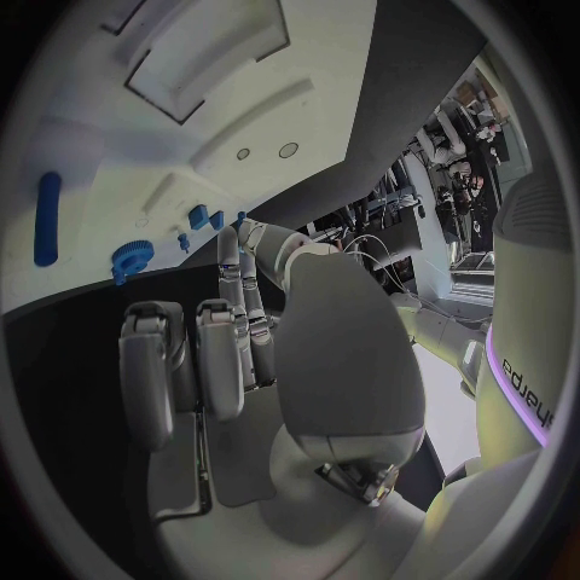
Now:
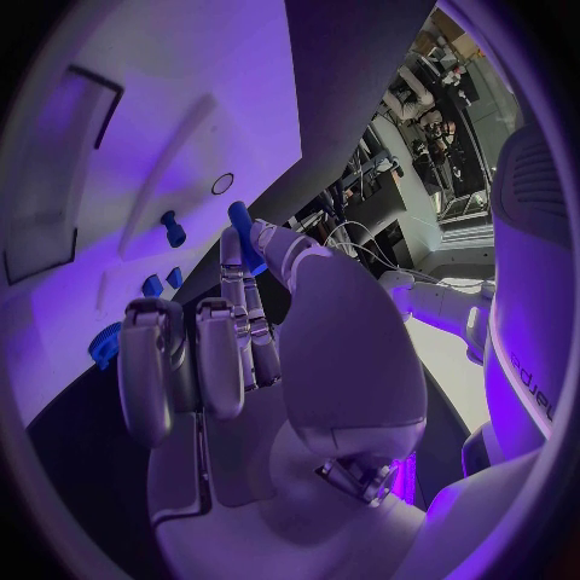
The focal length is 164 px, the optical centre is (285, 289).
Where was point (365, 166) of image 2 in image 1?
[390, 196]
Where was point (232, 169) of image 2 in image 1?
[299, 142]
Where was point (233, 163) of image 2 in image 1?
[302, 137]
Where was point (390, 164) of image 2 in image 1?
[414, 201]
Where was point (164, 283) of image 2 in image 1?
[205, 222]
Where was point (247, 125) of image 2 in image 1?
[321, 113]
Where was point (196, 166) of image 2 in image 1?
[281, 124]
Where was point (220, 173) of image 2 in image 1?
[290, 140]
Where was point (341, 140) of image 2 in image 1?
[377, 158]
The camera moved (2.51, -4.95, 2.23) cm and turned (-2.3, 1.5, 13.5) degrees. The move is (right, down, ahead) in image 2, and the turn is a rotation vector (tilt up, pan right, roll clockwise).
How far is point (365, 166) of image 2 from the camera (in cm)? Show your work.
In image 1: (390, 196)
Lens distortion: too large to triangulate
Estimated depth ≈ 108.9 cm
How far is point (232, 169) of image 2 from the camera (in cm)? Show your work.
In image 1: (299, 142)
Lens distortion: too large to triangulate
Estimated depth ≈ 12.2 cm
